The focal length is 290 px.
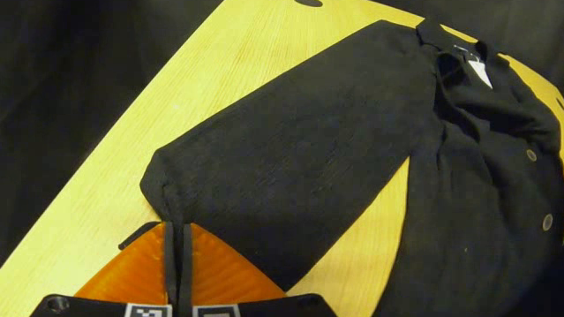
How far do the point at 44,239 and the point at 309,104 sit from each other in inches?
8.61

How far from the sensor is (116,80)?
0.663 m

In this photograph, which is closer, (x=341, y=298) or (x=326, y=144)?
(x=341, y=298)

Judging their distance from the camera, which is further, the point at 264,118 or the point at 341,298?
the point at 264,118

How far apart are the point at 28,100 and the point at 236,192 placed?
0.477 metres

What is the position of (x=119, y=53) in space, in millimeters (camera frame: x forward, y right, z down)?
(649, -457, -342)

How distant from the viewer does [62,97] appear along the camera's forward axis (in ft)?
1.449

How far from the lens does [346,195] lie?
0.605 ft

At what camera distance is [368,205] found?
0.184 m

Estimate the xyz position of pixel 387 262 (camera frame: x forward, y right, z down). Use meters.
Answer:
(0.162, 0.074, 0.077)

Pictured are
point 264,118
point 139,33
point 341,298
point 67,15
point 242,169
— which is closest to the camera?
point 341,298

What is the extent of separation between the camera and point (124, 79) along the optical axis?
0.708 meters

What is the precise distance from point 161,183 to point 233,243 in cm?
5.7

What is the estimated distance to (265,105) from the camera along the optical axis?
0.213 metres

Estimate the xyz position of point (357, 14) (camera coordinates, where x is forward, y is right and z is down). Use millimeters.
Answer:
(432, 157, -273)

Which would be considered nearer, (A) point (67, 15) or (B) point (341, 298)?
(B) point (341, 298)

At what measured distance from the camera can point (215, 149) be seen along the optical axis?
0.176 meters

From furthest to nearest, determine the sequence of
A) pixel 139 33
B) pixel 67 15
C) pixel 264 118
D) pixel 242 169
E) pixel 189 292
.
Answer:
pixel 139 33 → pixel 67 15 → pixel 264 118 → pixel 242 169 → pixel 189 292

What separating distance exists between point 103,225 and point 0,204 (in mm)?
438

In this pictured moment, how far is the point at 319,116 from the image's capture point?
0.219m

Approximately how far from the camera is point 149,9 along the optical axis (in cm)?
65.1

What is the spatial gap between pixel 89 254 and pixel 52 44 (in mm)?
512

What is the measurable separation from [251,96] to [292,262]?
0.487ft
